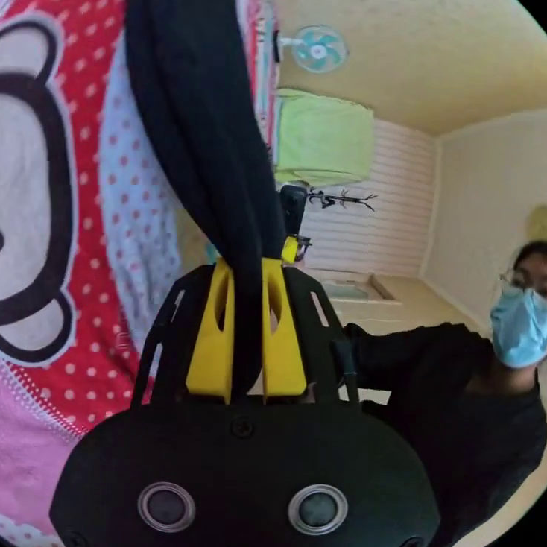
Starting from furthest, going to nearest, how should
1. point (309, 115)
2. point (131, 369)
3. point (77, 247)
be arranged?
point (309, 115) → point (131, 369) → point (77, 247)

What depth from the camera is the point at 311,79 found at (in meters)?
1.30

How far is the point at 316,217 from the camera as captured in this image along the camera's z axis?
7.470 feet

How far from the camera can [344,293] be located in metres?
2.23

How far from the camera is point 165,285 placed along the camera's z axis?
192 mm

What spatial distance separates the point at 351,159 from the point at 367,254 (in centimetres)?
120.4

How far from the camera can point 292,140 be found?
166.4 cm

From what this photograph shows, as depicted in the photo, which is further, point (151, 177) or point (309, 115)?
point (309, 115)

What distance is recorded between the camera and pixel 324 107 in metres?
1.57

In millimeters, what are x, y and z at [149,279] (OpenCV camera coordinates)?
(-107, 6, 161)

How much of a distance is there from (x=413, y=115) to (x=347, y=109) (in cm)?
77.6

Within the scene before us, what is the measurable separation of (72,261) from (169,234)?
0.11 meters

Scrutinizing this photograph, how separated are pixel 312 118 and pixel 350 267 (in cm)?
177.7

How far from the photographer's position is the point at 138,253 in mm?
142

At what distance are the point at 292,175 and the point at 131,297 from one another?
80.21 inches

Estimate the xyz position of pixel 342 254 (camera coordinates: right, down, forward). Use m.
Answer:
(0.850, -0.227, 2.503)

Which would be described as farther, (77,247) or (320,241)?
(320,241)

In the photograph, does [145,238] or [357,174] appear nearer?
[145,238]

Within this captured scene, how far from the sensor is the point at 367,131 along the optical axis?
1.70 meters

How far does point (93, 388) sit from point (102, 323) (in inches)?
1.87

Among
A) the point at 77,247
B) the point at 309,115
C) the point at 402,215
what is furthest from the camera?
the point at 402,215

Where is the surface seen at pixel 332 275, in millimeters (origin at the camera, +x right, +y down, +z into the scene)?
(741, 26, 2604)

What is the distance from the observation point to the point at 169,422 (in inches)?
1.75
